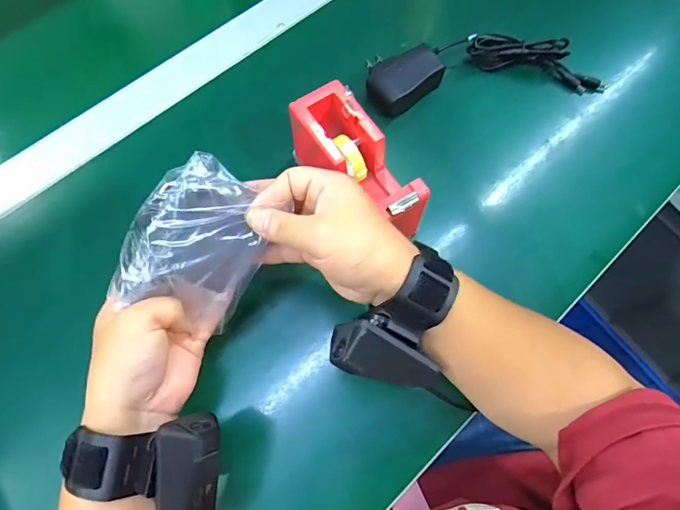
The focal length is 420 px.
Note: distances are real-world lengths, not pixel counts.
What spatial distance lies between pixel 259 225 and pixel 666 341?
26.93 inches

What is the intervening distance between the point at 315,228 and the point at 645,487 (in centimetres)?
21.8

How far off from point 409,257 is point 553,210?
21.8 cm

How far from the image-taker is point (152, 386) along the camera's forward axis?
25.2 cm

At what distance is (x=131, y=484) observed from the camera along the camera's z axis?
238mm

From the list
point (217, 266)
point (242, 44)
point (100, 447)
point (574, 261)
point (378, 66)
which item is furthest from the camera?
point (242, 44)

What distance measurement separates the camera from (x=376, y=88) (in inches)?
15.84

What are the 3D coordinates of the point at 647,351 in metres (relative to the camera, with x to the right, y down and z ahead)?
(0.508, 0.159, 0.682)

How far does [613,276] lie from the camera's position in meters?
0.665

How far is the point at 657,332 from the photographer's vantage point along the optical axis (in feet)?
2.109

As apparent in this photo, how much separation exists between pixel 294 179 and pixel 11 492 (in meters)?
0.314

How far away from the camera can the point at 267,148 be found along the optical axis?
0.402 m

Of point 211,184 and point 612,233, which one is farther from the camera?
point 612,233

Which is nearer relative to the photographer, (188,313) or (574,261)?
(188,313)

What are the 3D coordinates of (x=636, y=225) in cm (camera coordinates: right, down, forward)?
(26.4, -2.6, 36.8)

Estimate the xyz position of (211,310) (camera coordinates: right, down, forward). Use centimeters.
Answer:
(-9.1, 3.9, 29.5)

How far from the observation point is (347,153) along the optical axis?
1.030 ft

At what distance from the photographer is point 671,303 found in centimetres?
58.8

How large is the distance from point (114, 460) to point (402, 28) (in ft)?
1.836

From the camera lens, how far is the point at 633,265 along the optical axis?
616mm

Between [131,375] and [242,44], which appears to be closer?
[131,375]

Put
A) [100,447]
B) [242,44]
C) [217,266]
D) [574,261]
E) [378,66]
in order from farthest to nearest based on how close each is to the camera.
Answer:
[242,44], [378,66], [574,261], [217,266], [100,447]

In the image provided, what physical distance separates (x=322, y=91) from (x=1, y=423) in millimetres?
364
